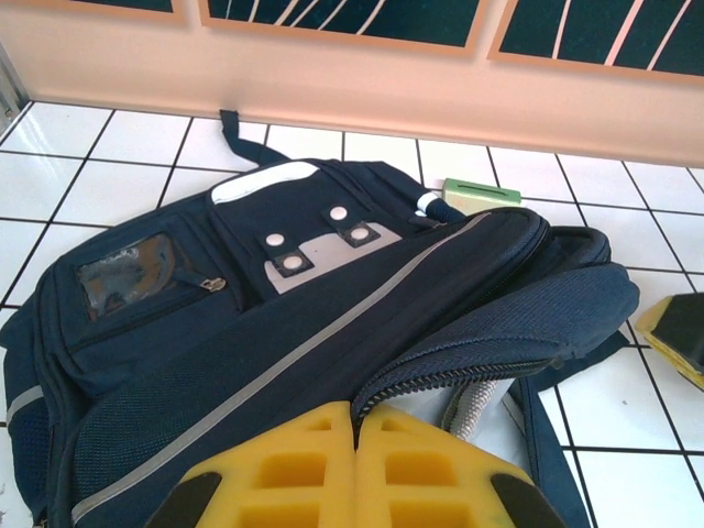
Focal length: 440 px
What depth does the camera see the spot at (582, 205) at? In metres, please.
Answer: 0.549
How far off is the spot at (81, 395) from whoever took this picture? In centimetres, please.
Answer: 30.2
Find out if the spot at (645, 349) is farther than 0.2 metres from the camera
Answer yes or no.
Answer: yes
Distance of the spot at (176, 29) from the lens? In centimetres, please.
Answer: 51.5
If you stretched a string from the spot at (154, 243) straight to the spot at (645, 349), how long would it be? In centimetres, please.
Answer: 48.5
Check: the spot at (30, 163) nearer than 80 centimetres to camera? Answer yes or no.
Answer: yes
